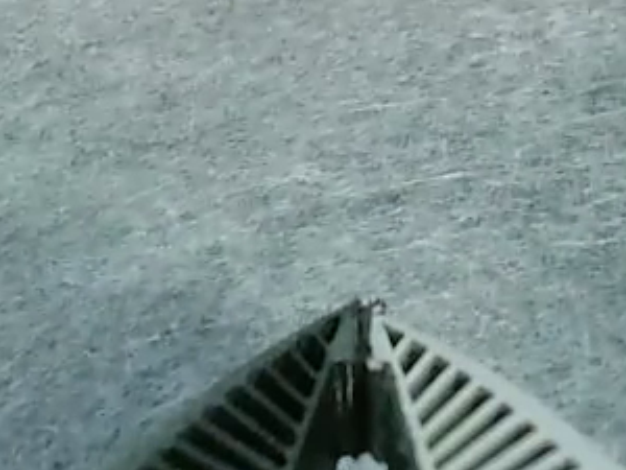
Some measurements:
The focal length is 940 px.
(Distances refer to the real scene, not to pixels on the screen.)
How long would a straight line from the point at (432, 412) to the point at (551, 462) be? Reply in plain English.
Just about 1.7 centimeters.

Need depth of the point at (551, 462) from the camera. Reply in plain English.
The point at (551, 462) sits about 9.5 centimeters away.

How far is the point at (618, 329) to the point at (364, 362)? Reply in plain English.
It's about 9.7 centimeters.

